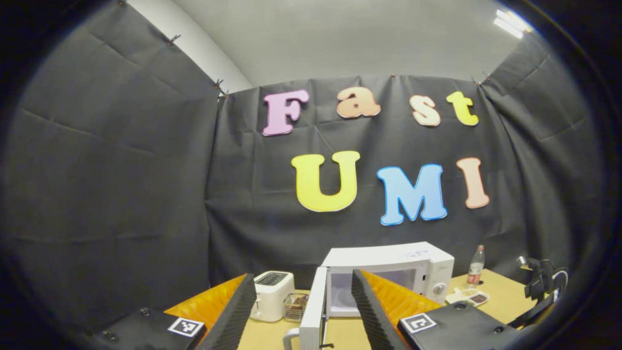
**Question:** Checking: how far is the toaster at <271, 294> from my camera right now? (Unit: meters) Tell me briefly.
**Answer:** The depth is 0.555 meters.

**Question:** Checking: how far is point <264, 327> from my camera right now? (Unit: meters) Tell me briefly.
**Answer:** The depth is 0.500 meters.

**Question:** Checking: how far is point <161, 144> from my camera right now? (Unit: meters) Tell me briefly.
**Answer:** The depth is 0.799 meters.

**Question:** Checking: how far is point <333, 286> from my camera right now? (Unit: meters) Tell me briefly.
**Answer:** The depth is 0.553 meters.

**Question:** Checking: how far is point <417, 85> from my camera right now? (Unit: meters) Tell me briefly.
**Answer:** The depth is 1.131 meters.

